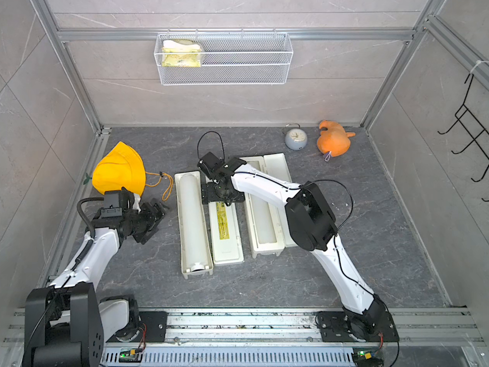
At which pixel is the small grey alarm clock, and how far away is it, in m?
(295, 138), 1.132 m
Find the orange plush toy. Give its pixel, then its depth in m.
(334, 140), 1.077 m
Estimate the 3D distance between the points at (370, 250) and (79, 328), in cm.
83.5
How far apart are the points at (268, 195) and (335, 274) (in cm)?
22.9
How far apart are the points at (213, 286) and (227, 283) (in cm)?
4.3
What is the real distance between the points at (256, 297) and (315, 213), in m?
0.35
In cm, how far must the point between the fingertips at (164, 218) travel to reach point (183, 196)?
10.4
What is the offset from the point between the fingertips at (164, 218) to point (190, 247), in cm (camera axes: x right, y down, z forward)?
8.4, 7.7, -4.1
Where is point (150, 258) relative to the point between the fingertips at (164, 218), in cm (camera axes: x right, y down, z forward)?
-4.4, 12.3, -0.3
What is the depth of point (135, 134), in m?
1.21
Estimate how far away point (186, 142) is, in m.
1.18
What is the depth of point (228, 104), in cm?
118.7
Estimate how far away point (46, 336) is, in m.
0.41
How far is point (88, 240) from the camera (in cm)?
54.8
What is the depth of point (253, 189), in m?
0.69
